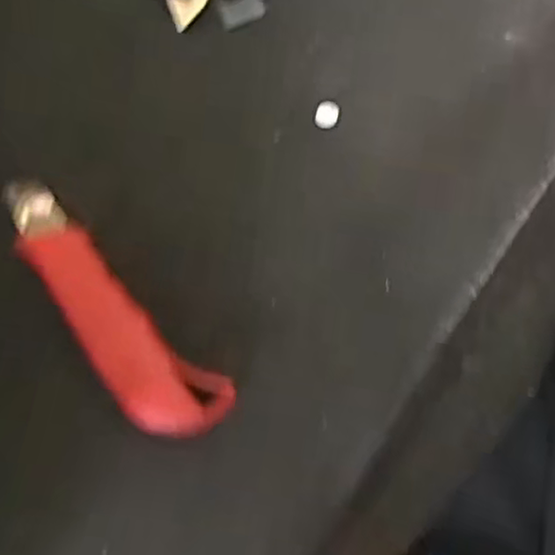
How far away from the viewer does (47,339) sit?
38.6 cm

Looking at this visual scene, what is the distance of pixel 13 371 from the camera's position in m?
0.367

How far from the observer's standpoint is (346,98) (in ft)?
1.275

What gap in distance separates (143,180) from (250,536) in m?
0.198

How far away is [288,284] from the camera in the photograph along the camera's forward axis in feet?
1.177

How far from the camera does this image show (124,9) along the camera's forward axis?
421mm

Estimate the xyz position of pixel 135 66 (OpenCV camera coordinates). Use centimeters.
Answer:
(-8.5, -12.7, 40.6)

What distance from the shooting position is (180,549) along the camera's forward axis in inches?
12.49

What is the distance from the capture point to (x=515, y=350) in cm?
41.6

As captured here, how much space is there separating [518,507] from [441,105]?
22.5 centimetres

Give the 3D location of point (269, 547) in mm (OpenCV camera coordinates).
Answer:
(-3, 117, 321)

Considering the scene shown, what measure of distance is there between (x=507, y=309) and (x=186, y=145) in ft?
0.707

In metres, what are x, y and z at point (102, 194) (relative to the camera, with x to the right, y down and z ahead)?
(-0.099, -0.049, 0.395)

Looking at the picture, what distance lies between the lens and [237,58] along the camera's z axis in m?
0.403

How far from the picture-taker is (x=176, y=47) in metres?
0.407
